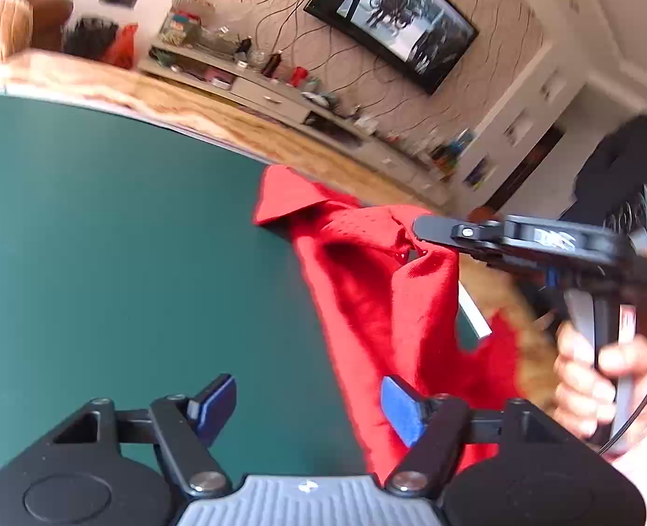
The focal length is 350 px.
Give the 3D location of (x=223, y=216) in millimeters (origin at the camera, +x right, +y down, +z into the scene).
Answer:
(-99, -47, 336)

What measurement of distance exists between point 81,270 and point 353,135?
221.8 cm

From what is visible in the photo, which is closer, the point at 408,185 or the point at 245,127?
the point at 245,127

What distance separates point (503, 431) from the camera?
0.07 metres

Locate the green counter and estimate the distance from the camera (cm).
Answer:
(96,252), 21.1 cm

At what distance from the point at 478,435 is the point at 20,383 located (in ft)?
0.67

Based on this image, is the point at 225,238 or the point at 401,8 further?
the point at 401,8

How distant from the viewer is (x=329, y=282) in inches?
12.72

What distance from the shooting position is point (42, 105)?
0.29 meters

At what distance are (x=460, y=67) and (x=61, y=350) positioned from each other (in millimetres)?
2912

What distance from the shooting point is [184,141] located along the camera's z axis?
407 mm

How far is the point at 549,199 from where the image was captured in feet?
11.47

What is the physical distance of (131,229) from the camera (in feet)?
0.81

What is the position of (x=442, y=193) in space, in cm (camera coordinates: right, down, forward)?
(95.6, -57.0, 263.6)

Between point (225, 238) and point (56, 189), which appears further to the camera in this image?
point (225, 238)

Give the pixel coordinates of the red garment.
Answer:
[380, 308]

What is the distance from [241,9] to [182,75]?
23.03 inches

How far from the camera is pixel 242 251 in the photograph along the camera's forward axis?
0.31 m

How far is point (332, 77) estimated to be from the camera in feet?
6.97
